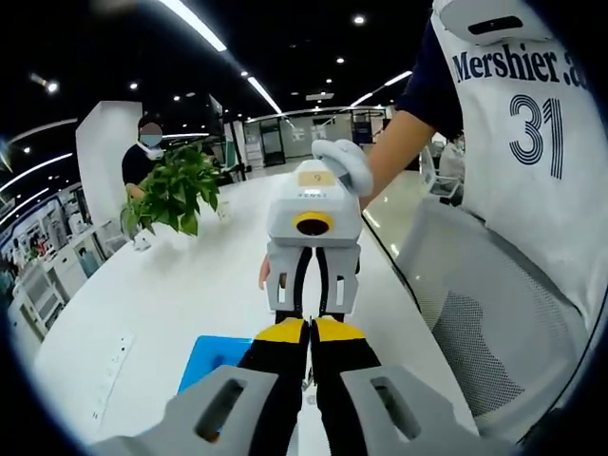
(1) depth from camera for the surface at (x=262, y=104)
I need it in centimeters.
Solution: 456.9 centimeters.
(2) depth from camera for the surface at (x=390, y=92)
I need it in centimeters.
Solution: 425.7 centimeters.
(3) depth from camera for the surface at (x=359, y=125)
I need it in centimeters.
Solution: 503.8 centimeters.
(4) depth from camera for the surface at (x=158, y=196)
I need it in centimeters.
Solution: 47.7 centimeters.
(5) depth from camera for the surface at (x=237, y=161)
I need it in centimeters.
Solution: 172.4 centimeters.
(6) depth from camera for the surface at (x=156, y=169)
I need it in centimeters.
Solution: 52.4 centimeters.
